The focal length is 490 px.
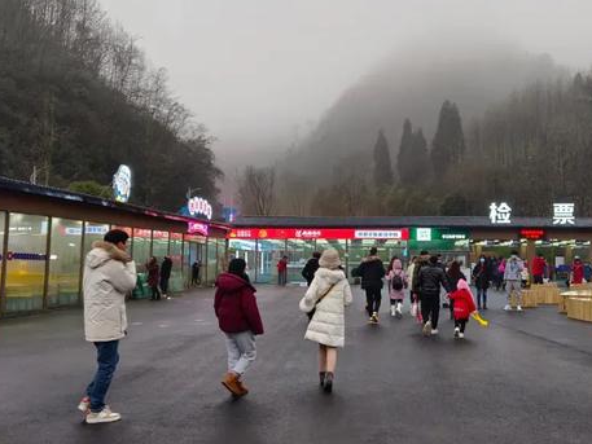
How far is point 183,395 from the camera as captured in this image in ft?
19.4

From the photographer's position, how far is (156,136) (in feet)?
183

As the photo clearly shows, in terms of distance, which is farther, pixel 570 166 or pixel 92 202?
pixel 570 166

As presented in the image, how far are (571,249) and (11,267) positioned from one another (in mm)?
32855

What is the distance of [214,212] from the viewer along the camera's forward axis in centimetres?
6162

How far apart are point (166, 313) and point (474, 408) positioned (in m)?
11.6

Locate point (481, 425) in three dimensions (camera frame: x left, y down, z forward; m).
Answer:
(-1.81, 1.98, 4.55)

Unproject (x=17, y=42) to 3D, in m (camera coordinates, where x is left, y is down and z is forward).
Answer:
(22.69, -14.72, 42.74)

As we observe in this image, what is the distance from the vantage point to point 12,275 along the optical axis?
49.2 feet

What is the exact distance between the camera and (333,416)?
16.2 ft

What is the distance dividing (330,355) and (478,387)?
194 centimetres

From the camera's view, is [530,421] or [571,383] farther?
[571,383]

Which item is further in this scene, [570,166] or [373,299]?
[570,166]

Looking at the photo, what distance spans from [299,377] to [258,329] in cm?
140

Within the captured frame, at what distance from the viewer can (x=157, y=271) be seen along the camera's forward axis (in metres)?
20.1

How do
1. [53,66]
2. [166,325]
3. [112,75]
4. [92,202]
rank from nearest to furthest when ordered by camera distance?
[166,325]
[92,202]
[53,66]
[112,75]

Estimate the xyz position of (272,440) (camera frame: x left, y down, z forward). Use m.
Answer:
(0.20, 1.94, 4.28)

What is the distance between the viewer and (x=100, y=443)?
4.34m

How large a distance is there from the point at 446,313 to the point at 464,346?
5934mm

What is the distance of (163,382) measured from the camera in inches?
260

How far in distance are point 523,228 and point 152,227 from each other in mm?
24008

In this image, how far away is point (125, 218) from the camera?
810 inches

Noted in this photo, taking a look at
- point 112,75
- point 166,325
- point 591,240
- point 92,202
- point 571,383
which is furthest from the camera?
point 112,75
